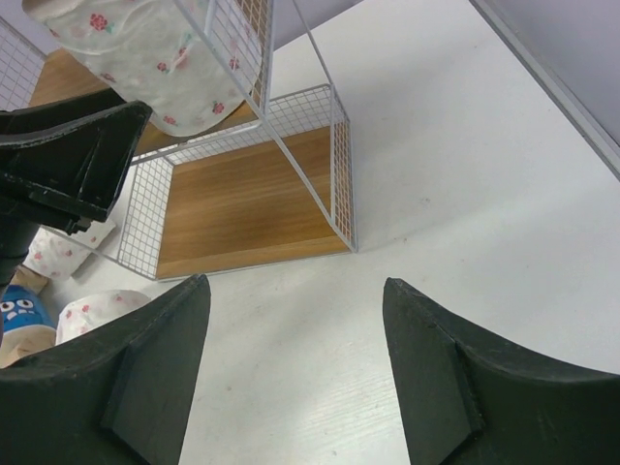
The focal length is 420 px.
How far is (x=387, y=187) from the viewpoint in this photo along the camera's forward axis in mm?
525

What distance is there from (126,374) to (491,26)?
0.638 metres

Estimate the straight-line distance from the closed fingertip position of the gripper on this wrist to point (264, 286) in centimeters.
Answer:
39.3

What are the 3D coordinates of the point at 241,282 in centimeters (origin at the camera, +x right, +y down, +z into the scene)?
(-9.0, 6.5, 55.1)

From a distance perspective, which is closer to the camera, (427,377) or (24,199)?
(427,377)

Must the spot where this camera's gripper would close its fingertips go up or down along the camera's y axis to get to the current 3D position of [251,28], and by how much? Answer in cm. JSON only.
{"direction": "up", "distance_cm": 16.9}

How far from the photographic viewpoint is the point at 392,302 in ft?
0.434

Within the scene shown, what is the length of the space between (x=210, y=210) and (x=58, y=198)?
1.142ft

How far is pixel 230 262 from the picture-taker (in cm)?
55.6

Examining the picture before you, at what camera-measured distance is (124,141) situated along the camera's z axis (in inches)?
11.02

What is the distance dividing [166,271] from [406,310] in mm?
529

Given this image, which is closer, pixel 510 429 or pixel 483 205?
pixel 510 429

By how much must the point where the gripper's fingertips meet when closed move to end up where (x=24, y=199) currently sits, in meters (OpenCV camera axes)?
(-0.169, -0.038, 0.102)

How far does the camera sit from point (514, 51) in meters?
0.527

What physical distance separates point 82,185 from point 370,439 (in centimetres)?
35.0

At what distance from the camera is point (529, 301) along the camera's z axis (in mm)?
416

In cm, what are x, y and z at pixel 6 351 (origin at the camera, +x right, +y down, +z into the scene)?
(-39.5, 15.4, 53.4)

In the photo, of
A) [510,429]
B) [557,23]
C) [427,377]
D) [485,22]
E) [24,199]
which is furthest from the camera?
[485,22]

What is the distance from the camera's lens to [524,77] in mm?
515

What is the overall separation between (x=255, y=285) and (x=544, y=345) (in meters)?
0.328

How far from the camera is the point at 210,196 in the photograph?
61.4 centimetres

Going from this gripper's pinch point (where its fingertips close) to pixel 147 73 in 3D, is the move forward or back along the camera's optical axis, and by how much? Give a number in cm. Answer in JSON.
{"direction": "forward", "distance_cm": 11.1}

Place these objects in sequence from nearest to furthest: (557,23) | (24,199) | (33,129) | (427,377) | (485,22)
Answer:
(427,377), (24,199), (33,129), (557,23), (485,22)

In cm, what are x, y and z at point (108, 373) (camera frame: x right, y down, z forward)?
(-3.5, 2.4, 7.1)

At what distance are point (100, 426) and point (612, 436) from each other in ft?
0.236

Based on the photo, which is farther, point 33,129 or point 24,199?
point 33,129

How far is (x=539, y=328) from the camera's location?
40.3 cm
